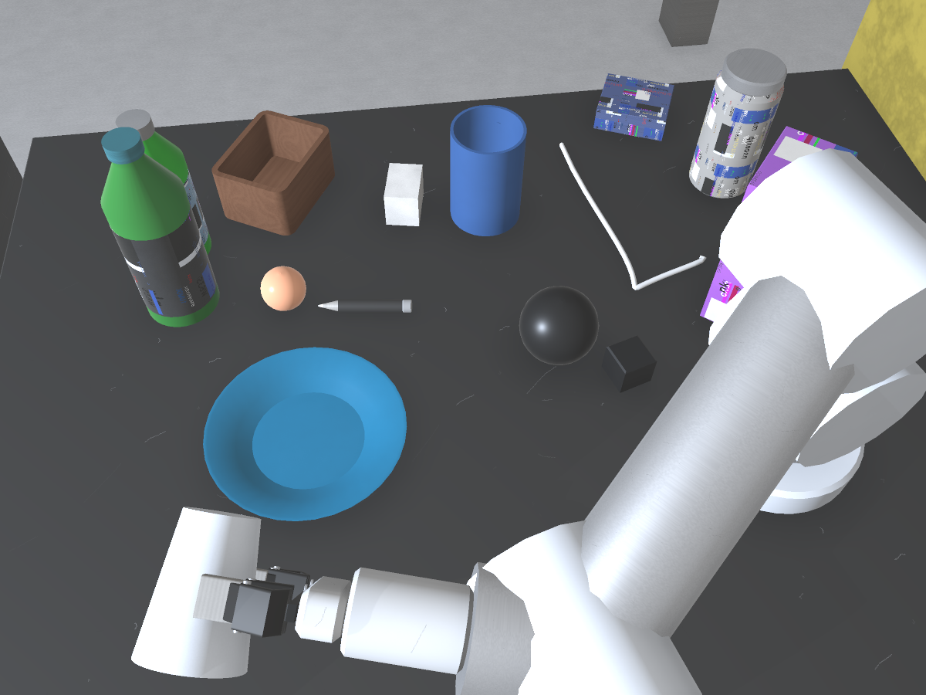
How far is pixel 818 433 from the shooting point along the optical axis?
1.947ft

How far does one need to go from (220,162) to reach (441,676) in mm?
542

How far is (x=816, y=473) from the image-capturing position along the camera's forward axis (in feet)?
2.247

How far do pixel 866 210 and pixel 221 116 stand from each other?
187.0 centimetres

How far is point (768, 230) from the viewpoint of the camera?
0.536m

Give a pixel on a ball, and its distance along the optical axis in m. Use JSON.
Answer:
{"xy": [283, 288], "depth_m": 0.793}

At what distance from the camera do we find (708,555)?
1.661 ft

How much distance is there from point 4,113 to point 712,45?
1841mm

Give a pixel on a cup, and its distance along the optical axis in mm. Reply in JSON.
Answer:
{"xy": [177, 591], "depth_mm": 500}

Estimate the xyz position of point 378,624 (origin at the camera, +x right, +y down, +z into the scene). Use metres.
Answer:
(-0.050, 0.164, 0.505)

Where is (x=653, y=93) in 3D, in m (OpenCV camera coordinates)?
(0.222, -0.296, 0.990)

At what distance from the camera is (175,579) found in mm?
503

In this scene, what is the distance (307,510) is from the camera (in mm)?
680

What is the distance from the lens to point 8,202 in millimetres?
982

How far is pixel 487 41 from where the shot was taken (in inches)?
90.87

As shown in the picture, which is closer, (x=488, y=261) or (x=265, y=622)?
(x=265, y=622)

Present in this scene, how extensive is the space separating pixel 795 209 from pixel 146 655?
471mm

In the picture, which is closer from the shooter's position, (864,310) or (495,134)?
(864,310)

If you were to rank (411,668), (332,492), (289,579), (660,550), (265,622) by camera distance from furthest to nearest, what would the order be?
(332,492), (411,668), (289,579), (660,550), (265,622)
